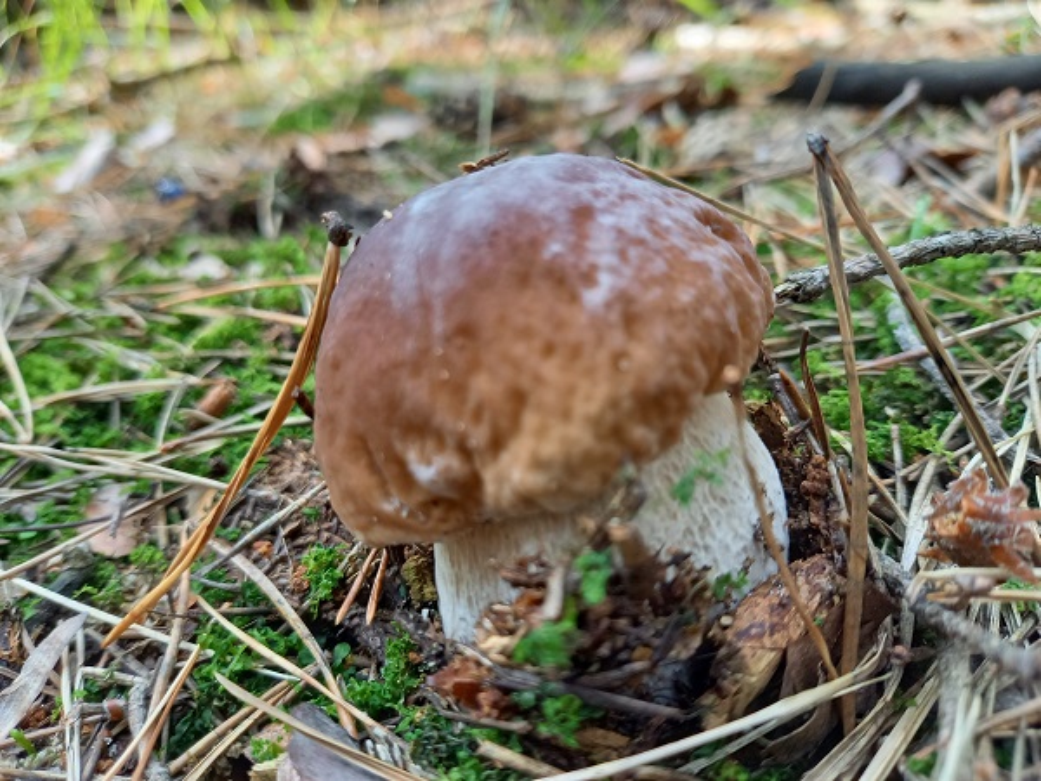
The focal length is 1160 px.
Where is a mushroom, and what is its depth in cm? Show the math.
Pixel: (543, 374)
Endpoints: (314, 419), (762, 332)
Apparent size = √((762 − 314)² + (419 − 332)²) = 456 px
True size ≈ 5.7 cm
Depth = focal length × true size ÷ apparent size = 1160 × 5.7 ÷ 456 = 14.5 cm
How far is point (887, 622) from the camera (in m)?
0.160
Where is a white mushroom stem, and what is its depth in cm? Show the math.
Pixel: (656, 519)
Endpoints: (438, 585), (774, 474)
Apparent size = √((774 − 438)² + (585 − 474)²) = 354 px
True size ≈ 4.9 cm
Depth = focal length × true size ÷ apparent size = 1160 × 4.9 ÷ 354 = 16.1 cm
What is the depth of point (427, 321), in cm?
14.4
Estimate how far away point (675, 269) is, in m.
0.144
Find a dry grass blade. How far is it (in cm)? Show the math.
Pixel: (856, 431)
Endpoints: (819, 139), (851, 728)
Apparent size = √((851 − 819)² + (728 − 139)²) = 590 px
True size ≈ 7.7 cm
Depth = focal length × true size ÷ apparent size = 1160 × 7.7 ÷ 590 = 15.1 cm
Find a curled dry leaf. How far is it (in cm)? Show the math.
Pixel: (766, 637)
Endpoints: (703, 724), (826, 557)
Apparent size = √((826 − 703)² + (724 − 557)²) = 207 px
True size ≈ 2.7 cm
Depth = focal length × true size ÷ apparent size = 1160 × 2.7 ÷ 207 = 15.1 cm
